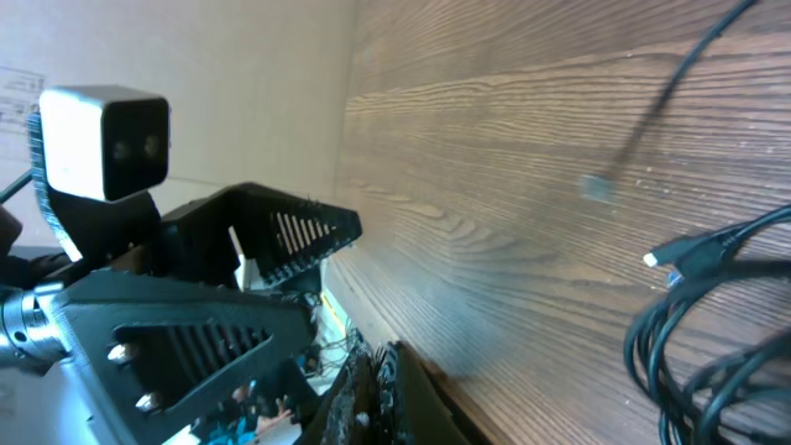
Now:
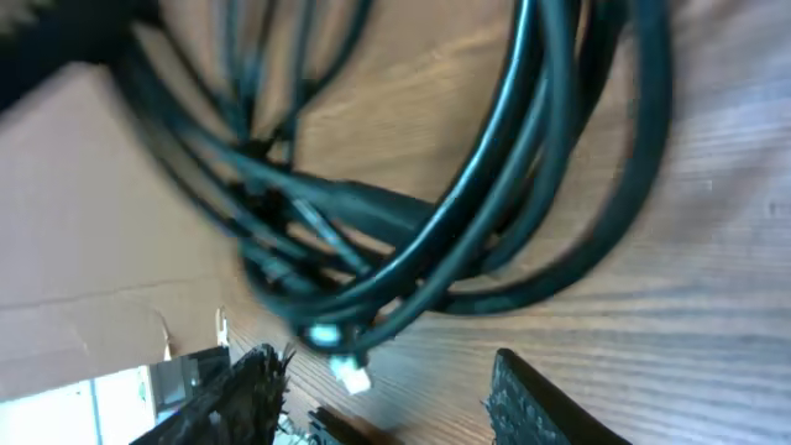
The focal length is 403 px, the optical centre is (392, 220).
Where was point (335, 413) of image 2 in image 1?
[411, 351]
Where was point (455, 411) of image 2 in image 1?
[532, 389]
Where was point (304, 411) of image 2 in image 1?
[384, 340]
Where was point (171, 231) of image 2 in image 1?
[304, 148]
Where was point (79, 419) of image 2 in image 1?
hidden
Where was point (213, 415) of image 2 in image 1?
on the gripper
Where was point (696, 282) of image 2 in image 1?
out of view
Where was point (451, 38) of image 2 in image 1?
[654, 40]
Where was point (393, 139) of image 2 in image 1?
[552, 124]
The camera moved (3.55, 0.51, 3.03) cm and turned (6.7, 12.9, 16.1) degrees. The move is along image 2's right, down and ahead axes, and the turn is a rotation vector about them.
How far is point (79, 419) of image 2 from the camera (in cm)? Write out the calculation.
Match in image 1: hidden, so can't triangulate
Depth by eye ~ 330.3 cm
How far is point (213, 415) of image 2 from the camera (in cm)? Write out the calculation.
Match in image 1: it moves with the camera, so can't triangulate
Depth by eye ~ 6.2 cm
